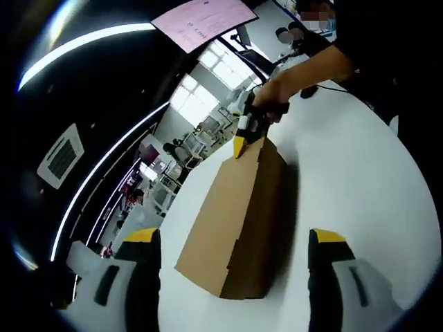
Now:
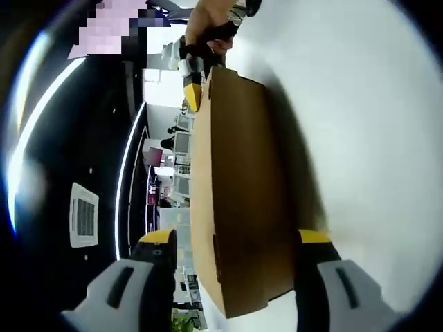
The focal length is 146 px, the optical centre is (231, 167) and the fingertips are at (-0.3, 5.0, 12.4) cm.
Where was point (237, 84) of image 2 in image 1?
[273, 157]
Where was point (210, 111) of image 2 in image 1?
[256, 173]
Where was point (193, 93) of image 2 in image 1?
[241, 145]
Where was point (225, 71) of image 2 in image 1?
[271, 145]
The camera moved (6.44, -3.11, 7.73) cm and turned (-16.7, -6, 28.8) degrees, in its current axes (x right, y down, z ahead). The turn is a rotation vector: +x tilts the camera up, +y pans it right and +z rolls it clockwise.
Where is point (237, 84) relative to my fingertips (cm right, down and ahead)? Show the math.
In image 1: (273, 157)
Lens distortion: noticeable, but triangulation still works here
With the camera's turn undone = (273, 157) rotated by (16.7, 6, -28.8) degrees = (271, 86)
Shift in x = 271 - 237 = 34 px
Pixels from centre = 271 - 231 = 40 px
Depth = (focal length × move right - pixels from centre × move ahead) / shift = (146 × 6.44 - 40 × 7.73) / 34 = (940.24 - 309.2) / 34 = 631.04 / 34 = 18.6 cm
Right of the camera ≈ 0.8 cm
Down from the camera ≈ -12.0 cm
Offset = (right, down, depth) - fingertips = (0.8, -12.0, 18.6) - (-0.3, 5.0, 12.4) = (1.1, -17.0, 6.2) cm
Would the fingertips close on that exact spot? no
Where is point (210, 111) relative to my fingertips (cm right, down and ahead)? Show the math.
In image 1: (256, 173)
Lens distortion: small
With the camera's turn undone = (256, 173) rotated by (16.7, 6, -28.8) degrees = (262, 113)
Shift in x = 262 - 210 = 52 px
Pixels from centre = 262 - 231 = 31 px
Depth = (focal length × move right - pixels from centre × move ahead) / shift = (146 × 6.44 - 31 × 7.73) / 52 = (940.24 - 239.63) / 52 = 700.61 / 52 = 13.5 cm
Right of the camera ≈ -2.0 cm
Down from the camera ≈ -5.5 cm
Offset = (right, down, depth) - fingertips = (-2.0, -5.5, 13.5) - (-0.3, 5.0, 12.4) = (-1.7, -10.5, 1.1) cm
Would the fingertips close on that exact spot? no
